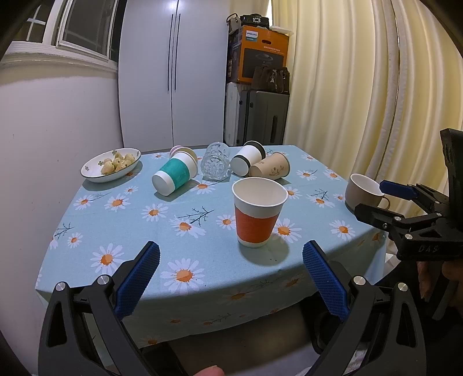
(1) To carry the beige mug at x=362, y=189 over to the orange-banded paper cup at x=259, y=197, should the arm head toward the right side of the frame?
Solution: no
(2) Once the image is turned upside down by a half-turn rotation, is the beige mug on the right or left of the brown paper cup at x=274, y=167?
Solution: left
(3) To shift a zoomed-in viewing window from the orange-banded paper cup at x=259, y=197 over to the teal-banded cup at x=181, y=169, would the window move right or left?
Solution: left
(4) If a tool sweeps the teal-banded cup at x=181, y=169 leftward in the camera image, does the teal-banded cup at x=181, y=169 get closer to the brown paper cup at x=274, y=167?
Solution: no
